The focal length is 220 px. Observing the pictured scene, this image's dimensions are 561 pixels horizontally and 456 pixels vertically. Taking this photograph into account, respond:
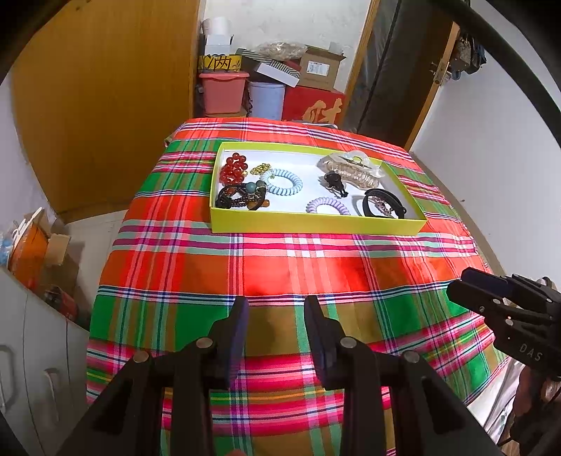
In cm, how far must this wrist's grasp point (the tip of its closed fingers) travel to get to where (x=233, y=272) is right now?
7.5

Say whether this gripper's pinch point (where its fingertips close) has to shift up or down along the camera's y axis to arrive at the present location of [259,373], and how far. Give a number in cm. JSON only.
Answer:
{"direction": "down", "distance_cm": 6.3}

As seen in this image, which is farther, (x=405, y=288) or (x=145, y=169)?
(x=145, y=169)

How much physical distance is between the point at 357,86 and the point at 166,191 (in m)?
1.822

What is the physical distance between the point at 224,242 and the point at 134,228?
4.27 inches

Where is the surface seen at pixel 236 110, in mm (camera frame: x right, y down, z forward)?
(-199, -638, 869)

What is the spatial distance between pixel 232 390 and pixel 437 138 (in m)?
2.206

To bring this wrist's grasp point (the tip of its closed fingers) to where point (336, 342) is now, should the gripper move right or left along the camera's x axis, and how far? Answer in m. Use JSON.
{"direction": "right", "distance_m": 0.024}

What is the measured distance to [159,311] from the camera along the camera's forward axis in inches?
6.16

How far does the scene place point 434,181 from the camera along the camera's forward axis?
1532 millimetres

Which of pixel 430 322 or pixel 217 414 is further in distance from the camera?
pixel 430 322

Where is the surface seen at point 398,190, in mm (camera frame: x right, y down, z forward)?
(194, -88, 303)

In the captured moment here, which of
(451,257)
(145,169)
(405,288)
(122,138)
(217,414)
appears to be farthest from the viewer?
(145,169)

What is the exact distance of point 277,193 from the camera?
0.871 ft

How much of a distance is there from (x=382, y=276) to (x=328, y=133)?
0.361m

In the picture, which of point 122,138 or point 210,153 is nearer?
point 210,153

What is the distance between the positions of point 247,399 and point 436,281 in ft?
0.843

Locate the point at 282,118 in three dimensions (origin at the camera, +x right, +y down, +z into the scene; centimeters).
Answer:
(2.1, -70.4, 105.1)

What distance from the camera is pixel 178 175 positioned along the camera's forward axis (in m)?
0.267

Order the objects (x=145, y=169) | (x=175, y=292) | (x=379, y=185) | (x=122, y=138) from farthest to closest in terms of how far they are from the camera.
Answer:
(x=145, y=169) > (x=122, y=138) > (x=379, y=185) > (x=175, y=292)

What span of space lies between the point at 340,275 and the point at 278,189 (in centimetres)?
13.1

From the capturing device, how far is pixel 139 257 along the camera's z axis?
0.596 feet

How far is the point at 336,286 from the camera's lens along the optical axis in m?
0.201

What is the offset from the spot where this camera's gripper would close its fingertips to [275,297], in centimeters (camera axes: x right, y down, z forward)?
(-0.2, 1.1, 5.4)

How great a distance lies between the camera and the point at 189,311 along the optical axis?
0.163 m

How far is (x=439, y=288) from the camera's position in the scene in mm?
218

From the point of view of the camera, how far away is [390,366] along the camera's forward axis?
2.58 inches
